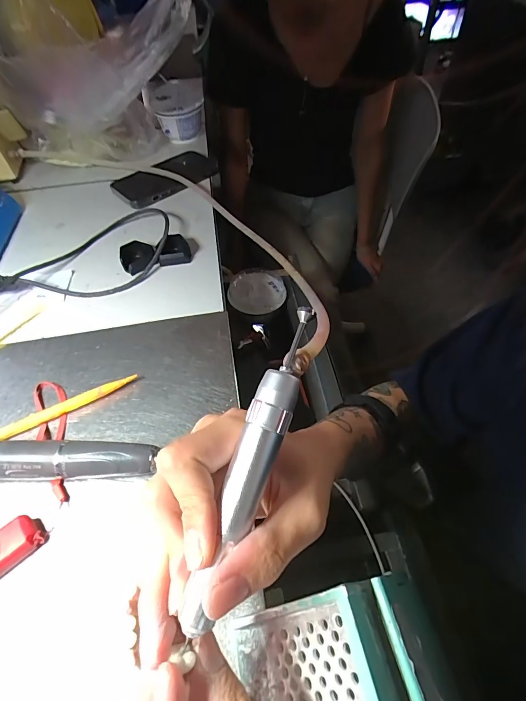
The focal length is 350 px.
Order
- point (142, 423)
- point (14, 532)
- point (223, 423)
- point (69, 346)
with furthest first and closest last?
point (69, 346), point (142, 423), point (14, 532), point (223, 423)

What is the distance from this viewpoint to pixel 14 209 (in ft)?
1.596

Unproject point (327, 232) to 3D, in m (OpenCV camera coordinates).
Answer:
(0.165, -0.301, 0.909)

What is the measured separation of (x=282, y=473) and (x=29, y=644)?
185 millimetres

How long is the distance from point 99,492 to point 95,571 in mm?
48

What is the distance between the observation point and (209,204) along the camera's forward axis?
0.478m

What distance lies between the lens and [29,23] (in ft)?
1.527

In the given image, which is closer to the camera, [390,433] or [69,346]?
[390,433]

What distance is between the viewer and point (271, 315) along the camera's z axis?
50.8 centimetres

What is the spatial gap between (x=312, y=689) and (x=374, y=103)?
0.942 meters

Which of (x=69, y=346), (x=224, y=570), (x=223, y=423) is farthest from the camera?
(x=69, y=346)

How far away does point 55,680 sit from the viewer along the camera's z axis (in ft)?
0.638

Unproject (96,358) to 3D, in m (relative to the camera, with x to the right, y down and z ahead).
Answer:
(-0.156, 0.007, 0.331)

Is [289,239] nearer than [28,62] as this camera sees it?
No

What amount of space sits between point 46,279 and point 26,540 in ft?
0.971

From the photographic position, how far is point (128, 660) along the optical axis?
195mm

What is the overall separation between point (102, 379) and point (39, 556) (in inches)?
5.44

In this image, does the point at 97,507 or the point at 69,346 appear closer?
the point at 97,507

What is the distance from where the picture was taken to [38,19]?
455 mm

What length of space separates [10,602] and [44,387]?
0.517 ft

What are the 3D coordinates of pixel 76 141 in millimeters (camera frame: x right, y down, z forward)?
(-277, -312, 528)

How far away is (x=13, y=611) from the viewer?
216 mm

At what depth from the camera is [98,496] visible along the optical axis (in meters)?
0.251
